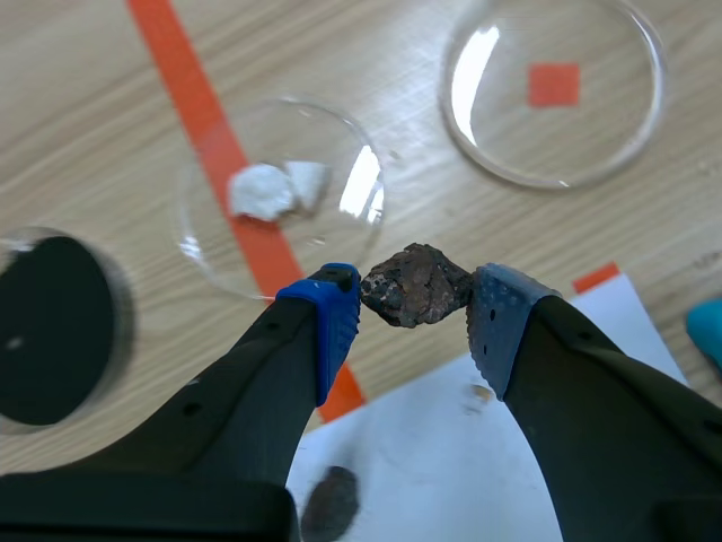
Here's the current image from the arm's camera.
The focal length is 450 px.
[INFO] the spot at (531, 72) z distance from camera: 19.3 cm.
[INFO] the spot at (23, 253) depth estimate: 20.1 cm.
[INFO] more distant: the spot at (59, 57) or the spot at (358, 455): The spot at (59, 57).
[INFO] the spot at (548, 351) observed depth: 10.4 cm.
